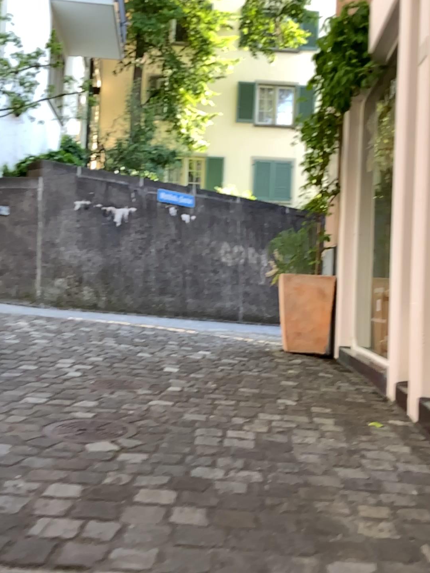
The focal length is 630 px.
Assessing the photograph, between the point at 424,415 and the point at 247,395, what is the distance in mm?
779

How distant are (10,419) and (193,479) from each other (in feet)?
2.71

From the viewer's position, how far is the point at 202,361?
3714 mm

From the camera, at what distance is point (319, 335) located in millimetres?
4987

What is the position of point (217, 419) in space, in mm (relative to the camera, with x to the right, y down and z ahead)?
(10, 488, 2363)

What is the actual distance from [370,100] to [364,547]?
398 centimetres

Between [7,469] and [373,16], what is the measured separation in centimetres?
326

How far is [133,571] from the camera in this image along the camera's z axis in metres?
1.18

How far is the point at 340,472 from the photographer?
70.6 inches

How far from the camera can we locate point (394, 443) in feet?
7.09

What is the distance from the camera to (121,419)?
2.28m

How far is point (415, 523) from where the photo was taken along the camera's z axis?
144 cm

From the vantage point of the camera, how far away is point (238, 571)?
47.3 inches

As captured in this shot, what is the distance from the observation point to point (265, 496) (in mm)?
1580

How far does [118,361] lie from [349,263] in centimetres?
218

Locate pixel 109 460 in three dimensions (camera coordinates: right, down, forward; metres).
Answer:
(-0.29, 0.49, 1.80)

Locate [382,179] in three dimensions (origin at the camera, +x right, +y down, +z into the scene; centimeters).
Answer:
(130, -83, 486)
